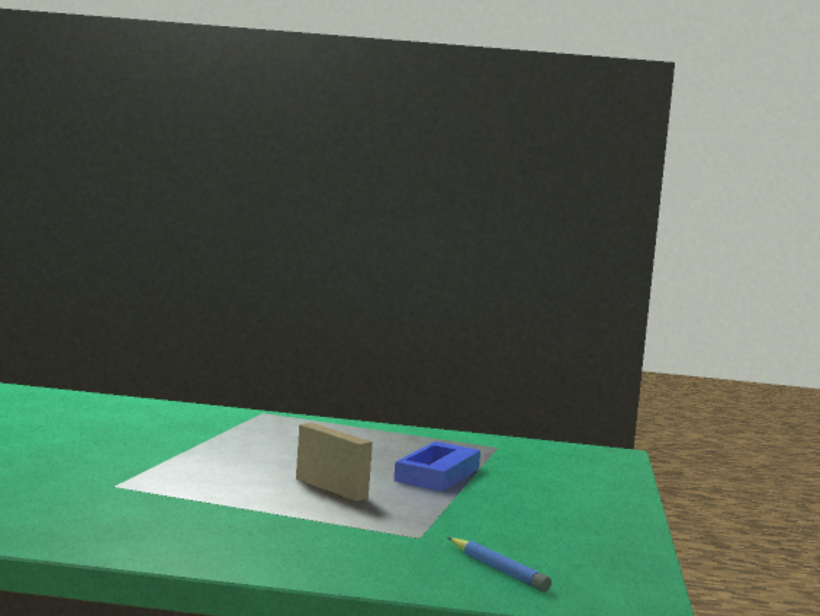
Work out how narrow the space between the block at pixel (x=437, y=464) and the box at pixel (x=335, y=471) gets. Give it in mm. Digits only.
64
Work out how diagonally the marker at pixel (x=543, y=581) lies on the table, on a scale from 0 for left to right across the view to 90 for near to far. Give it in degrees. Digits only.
51
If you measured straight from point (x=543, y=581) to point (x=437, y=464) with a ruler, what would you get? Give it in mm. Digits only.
288
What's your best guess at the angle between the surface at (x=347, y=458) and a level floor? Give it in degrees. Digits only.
90
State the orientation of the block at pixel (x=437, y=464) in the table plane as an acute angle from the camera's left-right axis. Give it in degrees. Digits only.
64
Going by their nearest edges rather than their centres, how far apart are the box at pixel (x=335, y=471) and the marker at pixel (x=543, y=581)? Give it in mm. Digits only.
134
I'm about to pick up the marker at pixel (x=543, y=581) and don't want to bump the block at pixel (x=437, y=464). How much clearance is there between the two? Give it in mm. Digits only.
151
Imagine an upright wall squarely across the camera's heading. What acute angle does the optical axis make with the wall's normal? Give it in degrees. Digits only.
8
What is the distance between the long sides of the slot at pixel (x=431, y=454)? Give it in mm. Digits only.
29
